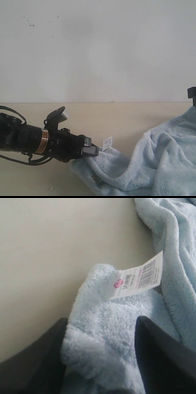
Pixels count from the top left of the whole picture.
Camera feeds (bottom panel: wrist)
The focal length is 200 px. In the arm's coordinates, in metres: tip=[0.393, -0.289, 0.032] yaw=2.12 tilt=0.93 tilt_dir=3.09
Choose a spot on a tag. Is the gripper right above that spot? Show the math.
Tag: pixel (138, 277)
Spot straight below the gripper: (105, 340)
Error right in the image ≈ 0.025 m
Error up in the image ≈ 0.045 m
Image right, in the arm's axes = (cos(yaw), sin(yaw)) = (cos(2.12), sin(2.12)) = (-0.522, 0.853)
Image up, in the arm's axes = (-sin(yaw), cos(yaw)) = (-0.853, -0.522)
Move = error right * image right + error up * image up = 0.025 * (-0.522, 0.853) + 0.045 * (-0.853, -0.522) = (-0.051, -0.002) m
Goal = tip + move = (0.393, -0.289) + (-0.051, -0.002) = (0.342, -0.291) m
Length of the move = sqrt((-0.051)^2 + (-0.002)^2) = 0.051 m
Lined up (within 0.02 m)? 0.051 >= 0.02, so no
